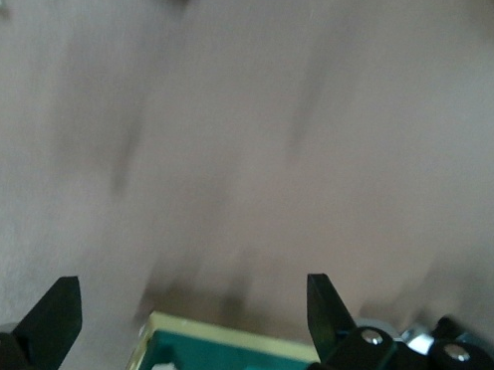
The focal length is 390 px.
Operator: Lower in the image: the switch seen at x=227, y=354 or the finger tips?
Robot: the switch seen at x=227, y=354
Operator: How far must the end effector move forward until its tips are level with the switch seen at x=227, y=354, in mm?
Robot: 47 mm
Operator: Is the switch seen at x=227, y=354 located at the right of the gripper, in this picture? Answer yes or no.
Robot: yes
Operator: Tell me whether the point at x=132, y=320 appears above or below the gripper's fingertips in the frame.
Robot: below
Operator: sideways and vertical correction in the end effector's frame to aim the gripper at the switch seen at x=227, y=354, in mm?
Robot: right 16 mm, down 67 mm
